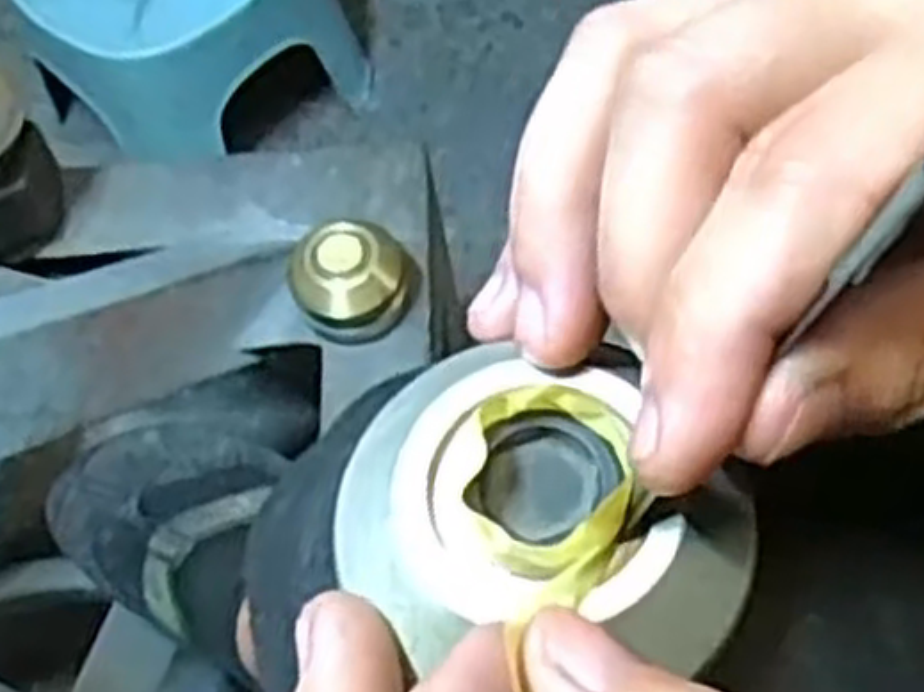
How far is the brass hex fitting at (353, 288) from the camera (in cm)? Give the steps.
Opposite edges: (287, 281), (418, 281)
Physical span ≈ 7.1 cm
Span in the image = 418 − 287 = 131 px
Focal length ≈ 1310 px
Distance from the camera = focal length × physical span / span in the image = 1310 × 7.1 / 131 = 71.0 cm
